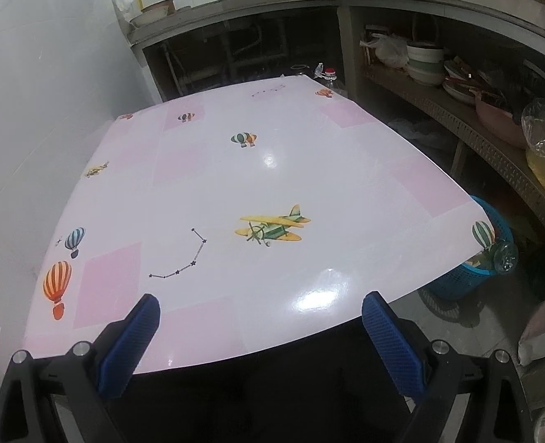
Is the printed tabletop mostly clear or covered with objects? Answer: Mostly clear
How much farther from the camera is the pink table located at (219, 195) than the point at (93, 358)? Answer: 9.4 inches.
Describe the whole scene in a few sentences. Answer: A glossy white and pale pink surface printed with hot air balloons, planes and a constellation fills most of the view. Behind it and to the right are dark shelves under a counter, with stacked bowls and other household items on the right-hand shelf and a blue basket on the tiled floor. Two dark gripper fingers with blue pads reach in from the bottom corners.
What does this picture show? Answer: A gripper with blue-padded fingers in front of a shiny white and pink table printed with balloons and planes, beside cluttered shelves.
